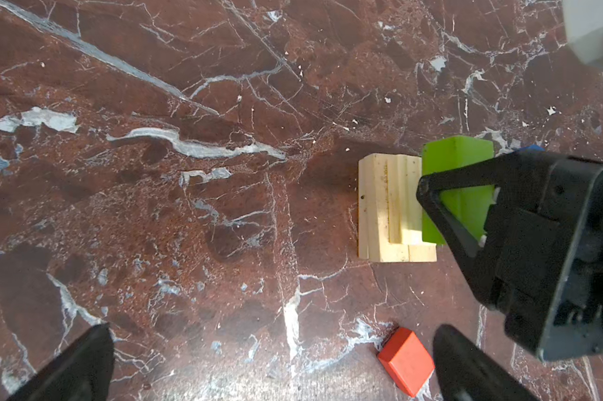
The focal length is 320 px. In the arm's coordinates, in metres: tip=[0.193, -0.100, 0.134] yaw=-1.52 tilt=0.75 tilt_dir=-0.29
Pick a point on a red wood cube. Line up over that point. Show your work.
Red wood cube: pixel (405, 360)
Where the gripper would land: (214, 291)
Error right in the picture: about 0.140 m
Error up in the picture: about -0.048 m
Picture right, in the arm's axes = (cos(yaw), sin(yaw)) = (cos(-1.52), sin(-1.52)) = (0.051, -0.999)
Picture up, in the arm's axes = (-sin(yaw), cos(yaw)) = (0.999, 0.051)
Move = error right * picture right + error up * picture up = 0.140 * (0.051, -0.999) + (-0.048) * (0.999, 0.051) = (-0.041, -0.142) m
New position = tip + move = (0.193, -0.100) + (-0.041, -0.142) = (0.152, -0.242) m
Distance to move = sqrt((-0.041)^2 + (-0.142)^2) = 0.148 m
Lined up already (within 0.02 m)? 0.148 >= 0.02, so no
